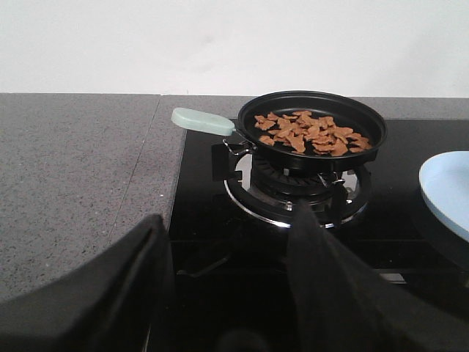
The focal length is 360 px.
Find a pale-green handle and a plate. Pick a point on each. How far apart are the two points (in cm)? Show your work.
Pale-green handle: at (189, 119), depth ≈ 33.6 cm
Plate: at (443, 175), depth ≈ 45.2 cm
Offset in the image plane ≈ 30.8 cm
Depth offset = 45.2 − 33.6 = 11.6 cm
Distance = √(offset in the image plane² + depth offset²) = √(30.8² + 11.6²) = 32.9 cm
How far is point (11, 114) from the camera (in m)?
0.591
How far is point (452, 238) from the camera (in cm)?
37.3
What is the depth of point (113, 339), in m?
0.074
